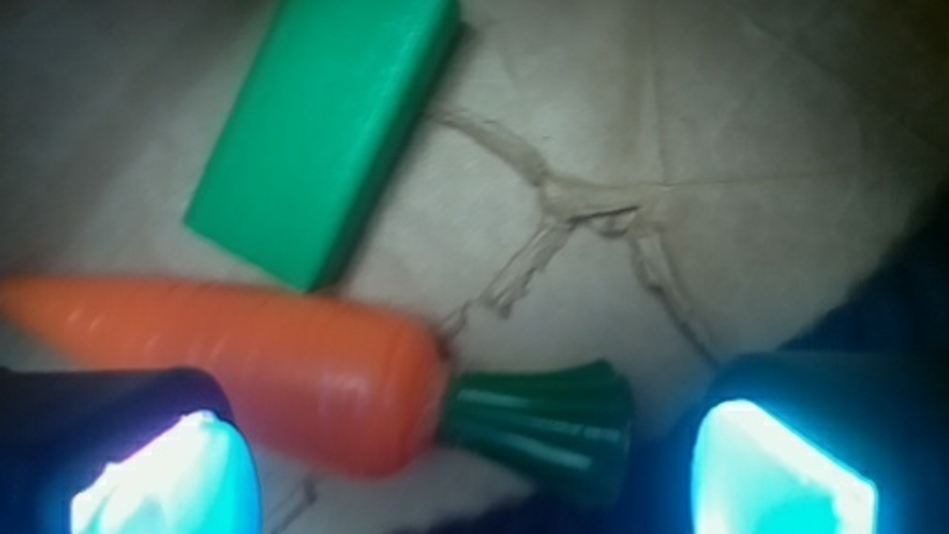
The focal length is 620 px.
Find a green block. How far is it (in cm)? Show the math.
Pixel: (357, 45)
Opposite edges: (246, 77), (399, 151)
Size in pixels = sqrt((399 - 246)**2 + (151 - 77)**2) = 170 px
Physical size ~ 3.3 cm
Distance = focal length * physical size / size in pixels = 620 * 3.3 / 170 = 12.0 cm
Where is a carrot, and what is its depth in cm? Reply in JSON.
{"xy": [337, 383], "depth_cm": 10.4}
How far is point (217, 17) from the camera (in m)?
0.128
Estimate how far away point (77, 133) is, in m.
0.123
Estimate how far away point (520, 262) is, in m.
0.122
